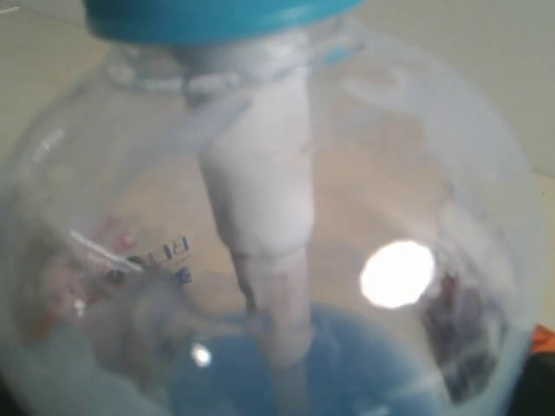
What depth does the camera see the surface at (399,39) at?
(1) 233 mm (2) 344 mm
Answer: (2) 344 mm
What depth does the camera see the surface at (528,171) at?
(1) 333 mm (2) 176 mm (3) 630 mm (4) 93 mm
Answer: (1) 333 mm
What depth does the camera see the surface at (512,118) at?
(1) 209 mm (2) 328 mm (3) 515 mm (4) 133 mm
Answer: (2) 328 mm
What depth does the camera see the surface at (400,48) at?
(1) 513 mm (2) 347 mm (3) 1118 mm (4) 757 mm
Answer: (2) 347 mm
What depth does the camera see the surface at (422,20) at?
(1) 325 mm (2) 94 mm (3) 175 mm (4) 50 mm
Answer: (1) 325 mm
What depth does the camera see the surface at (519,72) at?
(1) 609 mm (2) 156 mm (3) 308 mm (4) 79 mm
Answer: (3) 308 mm
